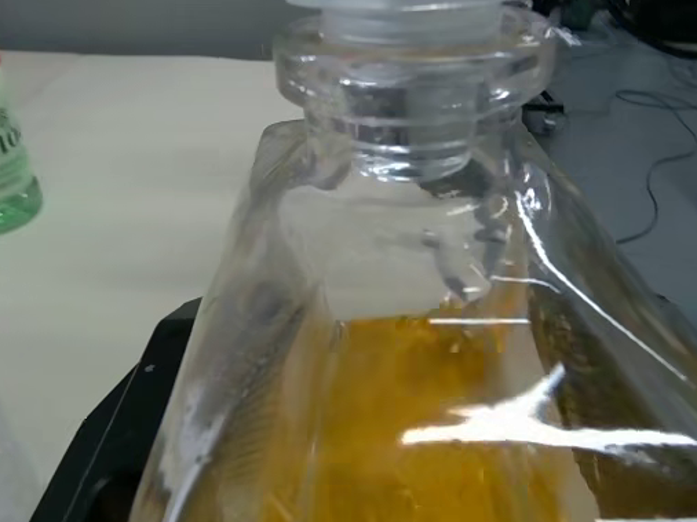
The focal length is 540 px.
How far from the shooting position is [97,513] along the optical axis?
60 mm

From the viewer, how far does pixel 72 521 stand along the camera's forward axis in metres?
0.059

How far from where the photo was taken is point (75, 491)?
0.060 metres

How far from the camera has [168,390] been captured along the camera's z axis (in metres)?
0.068

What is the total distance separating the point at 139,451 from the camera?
63mm
